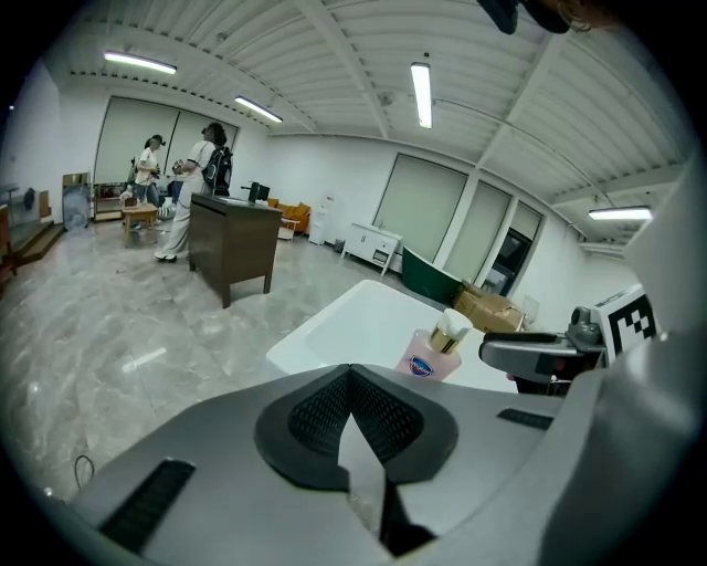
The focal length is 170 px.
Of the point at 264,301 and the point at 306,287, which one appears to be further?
the point at 306,287

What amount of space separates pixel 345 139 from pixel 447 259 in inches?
143.69

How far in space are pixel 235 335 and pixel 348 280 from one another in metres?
1.67

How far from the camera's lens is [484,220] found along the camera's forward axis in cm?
270.0

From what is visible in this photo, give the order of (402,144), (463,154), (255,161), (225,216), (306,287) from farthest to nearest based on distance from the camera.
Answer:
(255,161) > (402,144) > (463,154) > (306,287) > (225,216)

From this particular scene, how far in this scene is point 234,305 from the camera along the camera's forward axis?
3.795ft

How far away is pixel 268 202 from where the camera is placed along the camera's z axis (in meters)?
4.24

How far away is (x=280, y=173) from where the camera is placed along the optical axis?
4079 mm

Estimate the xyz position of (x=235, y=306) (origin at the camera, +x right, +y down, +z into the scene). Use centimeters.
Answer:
(-87.2, 15.7, 114.9)

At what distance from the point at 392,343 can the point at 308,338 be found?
51.4cm

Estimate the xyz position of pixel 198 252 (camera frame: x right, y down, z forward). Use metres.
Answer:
(-1.249, -0.283, 1.101)

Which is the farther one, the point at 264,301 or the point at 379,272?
the point at 379,272

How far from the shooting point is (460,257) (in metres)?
3.09

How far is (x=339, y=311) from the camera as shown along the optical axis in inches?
22.25

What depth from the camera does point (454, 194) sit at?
2.81 metres

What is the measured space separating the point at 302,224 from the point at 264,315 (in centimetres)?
331.9

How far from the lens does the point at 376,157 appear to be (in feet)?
10.29

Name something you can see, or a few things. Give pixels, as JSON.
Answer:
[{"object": "bottle", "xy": [433, 353]}]
